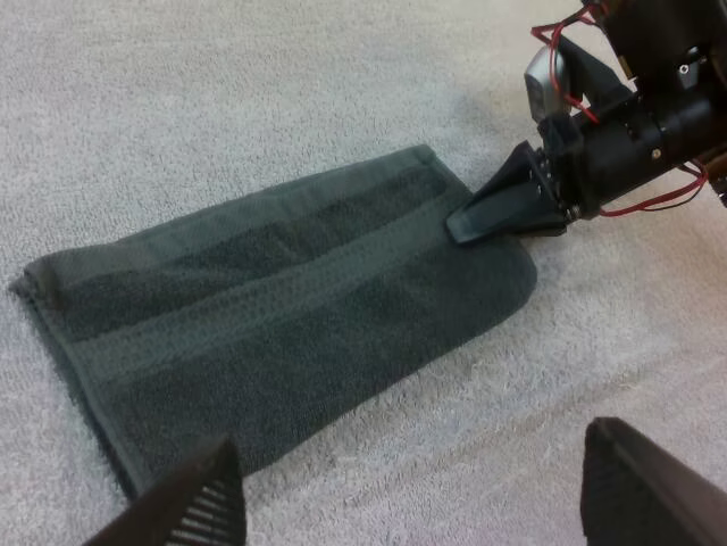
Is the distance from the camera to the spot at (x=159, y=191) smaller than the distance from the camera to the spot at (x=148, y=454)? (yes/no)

no

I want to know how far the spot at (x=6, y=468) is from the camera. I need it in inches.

That's 11.3 inches.

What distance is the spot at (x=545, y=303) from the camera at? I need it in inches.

The camera is 18.4 inches from the spot at (x=545, y=303).

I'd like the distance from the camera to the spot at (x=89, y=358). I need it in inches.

12.6 inches, roughly.

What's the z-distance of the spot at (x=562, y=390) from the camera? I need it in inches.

I'd estimate 17.2 inches.

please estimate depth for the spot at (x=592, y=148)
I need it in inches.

Depth: 15.9 inches.

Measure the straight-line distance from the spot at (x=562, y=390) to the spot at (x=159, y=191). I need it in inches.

My estimate is 10.6 inches.

